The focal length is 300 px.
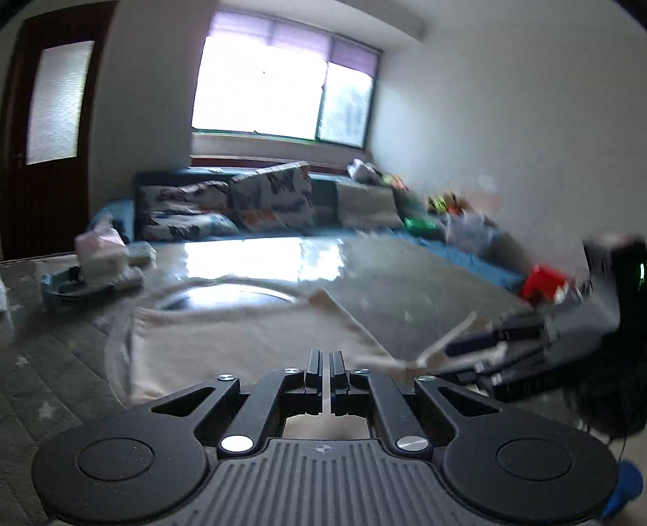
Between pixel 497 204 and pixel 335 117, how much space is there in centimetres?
203.2

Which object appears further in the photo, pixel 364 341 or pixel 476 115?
pixel 476 115

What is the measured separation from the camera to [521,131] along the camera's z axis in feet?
5.773

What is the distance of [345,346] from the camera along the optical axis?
0.361 m

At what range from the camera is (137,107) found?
150.8 centimetres

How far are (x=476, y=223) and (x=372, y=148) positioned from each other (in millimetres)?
1799

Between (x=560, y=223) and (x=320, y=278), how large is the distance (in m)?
2.076

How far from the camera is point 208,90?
225.7cm

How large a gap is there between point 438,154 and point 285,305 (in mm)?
2693

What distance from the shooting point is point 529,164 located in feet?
5.827

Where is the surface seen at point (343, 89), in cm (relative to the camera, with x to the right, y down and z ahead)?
(20.6, -223.7, 292.2)

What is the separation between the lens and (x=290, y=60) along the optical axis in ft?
8.113

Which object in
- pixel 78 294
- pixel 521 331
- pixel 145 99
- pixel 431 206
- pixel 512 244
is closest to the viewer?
pixel 521 331

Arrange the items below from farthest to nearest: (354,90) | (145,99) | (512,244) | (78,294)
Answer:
1. (354,90)
2. (512,244)
3. (145,99)
4. (78,294)

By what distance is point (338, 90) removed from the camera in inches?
114.31

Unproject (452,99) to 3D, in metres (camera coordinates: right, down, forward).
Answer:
(1.192, -1.727, 2.232)

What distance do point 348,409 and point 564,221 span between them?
2.336 m

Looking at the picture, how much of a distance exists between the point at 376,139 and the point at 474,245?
188.8 centimetres

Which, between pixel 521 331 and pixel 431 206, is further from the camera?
pixel 431 206

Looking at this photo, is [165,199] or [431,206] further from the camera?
[431,206]

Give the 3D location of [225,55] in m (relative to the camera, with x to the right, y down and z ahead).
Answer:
(-0.962, -2.212, 2.149)

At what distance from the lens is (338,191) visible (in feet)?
7.942

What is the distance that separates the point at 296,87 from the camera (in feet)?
8.766
